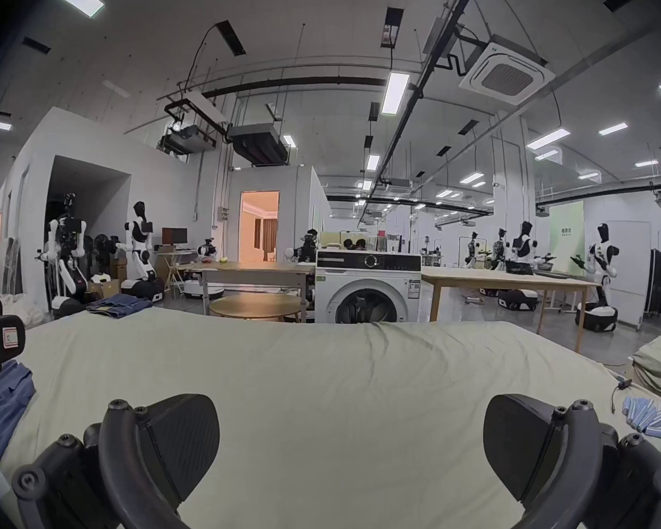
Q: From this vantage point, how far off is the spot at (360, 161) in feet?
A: 27.6
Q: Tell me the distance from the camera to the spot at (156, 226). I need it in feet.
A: 14.5
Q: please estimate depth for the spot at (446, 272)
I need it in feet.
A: 4.5
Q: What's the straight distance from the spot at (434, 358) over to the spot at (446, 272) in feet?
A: 3.2
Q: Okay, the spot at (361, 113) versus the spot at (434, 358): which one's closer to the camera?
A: spot at (434, 358)
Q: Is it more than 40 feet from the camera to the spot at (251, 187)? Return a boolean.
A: False
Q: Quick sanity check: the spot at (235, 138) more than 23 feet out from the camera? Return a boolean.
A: False
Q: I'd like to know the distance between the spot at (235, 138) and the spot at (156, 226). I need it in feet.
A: 8.7
